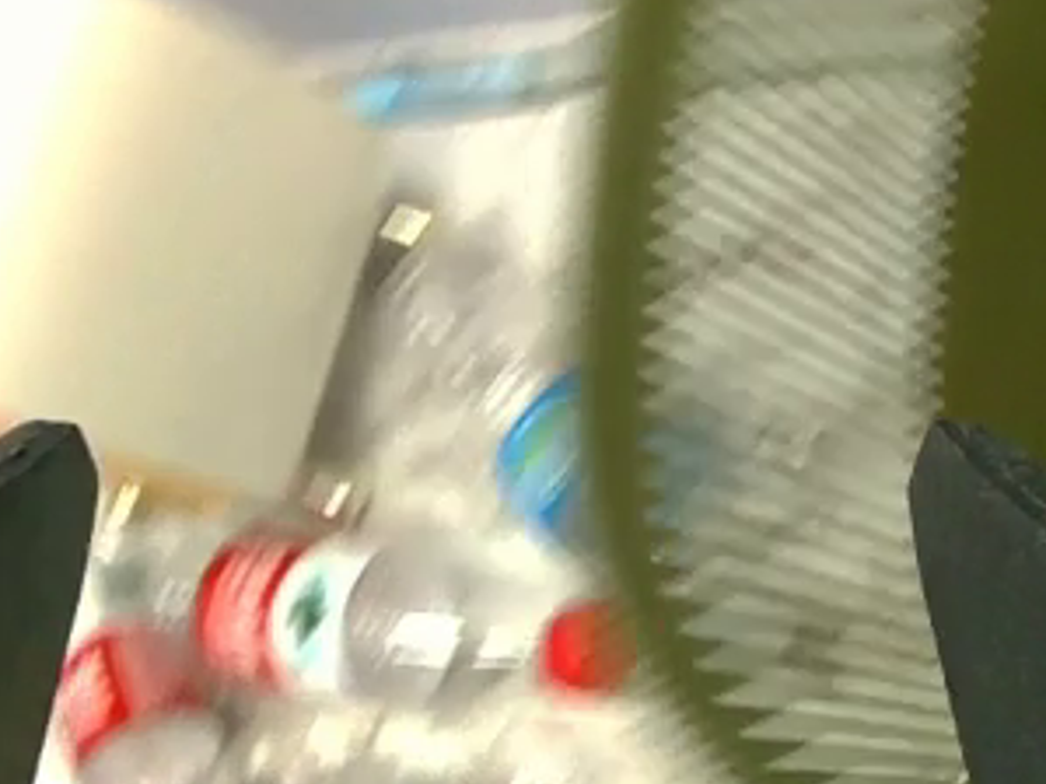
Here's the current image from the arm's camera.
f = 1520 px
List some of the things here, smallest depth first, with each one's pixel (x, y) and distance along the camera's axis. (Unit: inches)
- clear plastic bottle: [404, 621], 22.3 in
- clear plastic bottle: [470, 376], 26.0 in

